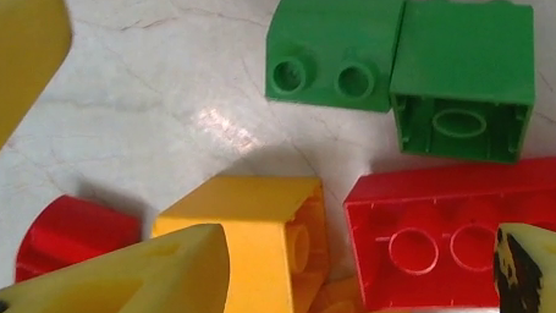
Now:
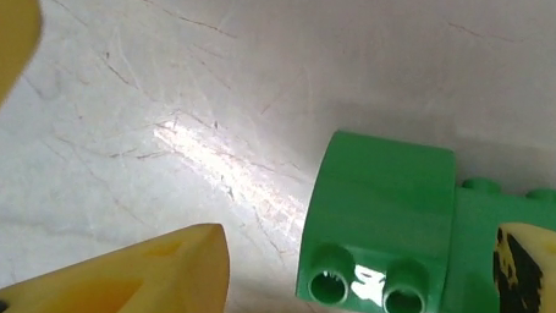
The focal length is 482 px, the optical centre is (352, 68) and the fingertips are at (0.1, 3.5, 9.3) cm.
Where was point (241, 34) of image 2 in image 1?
out of view
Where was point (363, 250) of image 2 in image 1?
[317, 42]
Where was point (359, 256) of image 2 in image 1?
[315, 49]
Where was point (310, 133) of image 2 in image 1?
out of view
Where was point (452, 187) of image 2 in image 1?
out of view
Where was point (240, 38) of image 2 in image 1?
out of view
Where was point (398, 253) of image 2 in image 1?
[349, 42]
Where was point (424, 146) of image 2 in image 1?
out of view
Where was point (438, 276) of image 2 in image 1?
[385, 58]
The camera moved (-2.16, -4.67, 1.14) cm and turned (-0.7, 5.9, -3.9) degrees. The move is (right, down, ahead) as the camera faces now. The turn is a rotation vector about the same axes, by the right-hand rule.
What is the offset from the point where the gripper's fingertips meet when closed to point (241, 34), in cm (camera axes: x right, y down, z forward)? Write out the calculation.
Match in image 1: out of view, so can't triangulate
Depth ≈ 12.9 cm
Right of the camera = (x − centre x) × depth ÷ focal length = (241 − 352) × 12.9 ÷ 482 = -3.0 cm
Down from the camera = (y − centre y) × depth ÷ focal length = (34 − 68) × 12.9 ÷ 482 = -0.9 cm
Offset = (right, down, depth) − fingertips = (-3.0, -0.9, 12.9) − (0.1, 3.5, 9.3) = (-3.1, -4.4, 3.6) cm
Is that point where the fingertips would close? no
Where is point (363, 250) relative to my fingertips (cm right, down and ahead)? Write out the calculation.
Match in image 1: (317, 42)
Lens distortion: small
Corrected for the turn = (317, 42) rotated by (0.7, -5.9, 3.9) degrees = (269, 32)
Disparity in y = 32 − 250 = -218 px
Pixels from centre = 32 − 68 = -36 px
Depth = (focal length × move down − pixels from centre × move ahead) ÷ disparity = (482 × (-4.67) − (-36) × 1.14) ÷ (-218) = (-2250.94 − (-41.04)) ÷ (-218) = -2209.9 ÷ (-218) = 10.1 cm
Right of the camera = (x − centre x) × depth ÷ focal length = (363 − 352) × 10.1 ÷ 482 = 0.2 cm
Down from the camera = (y − centre y) × depth ÷ focal length = (250 − 68) × 10.1 ÷ 482 = 3.8 cm
Offset = (right, down, depth) − fingertips = (0.2, 3.8, 10.1) − (0.1, 3.5, 9.3) = (0.1, 0.3, 0.8) cm
Is that point where the fingertips would close? maybe
